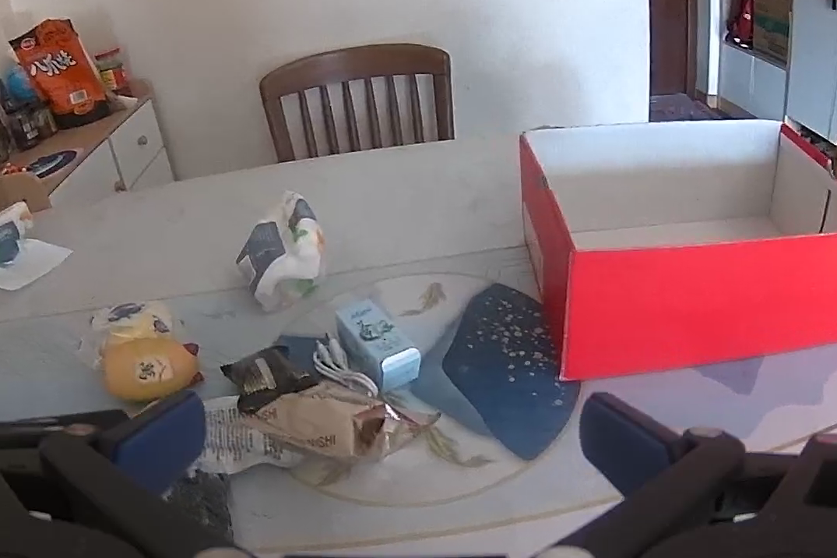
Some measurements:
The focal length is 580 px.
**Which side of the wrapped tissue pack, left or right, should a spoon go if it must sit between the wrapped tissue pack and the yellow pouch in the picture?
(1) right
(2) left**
2

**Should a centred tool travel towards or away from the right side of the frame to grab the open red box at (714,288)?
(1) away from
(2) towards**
2

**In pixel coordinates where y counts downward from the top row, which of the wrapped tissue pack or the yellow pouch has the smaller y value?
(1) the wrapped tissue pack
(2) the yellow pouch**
1

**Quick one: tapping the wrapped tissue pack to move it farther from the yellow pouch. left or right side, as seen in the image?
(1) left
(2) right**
1

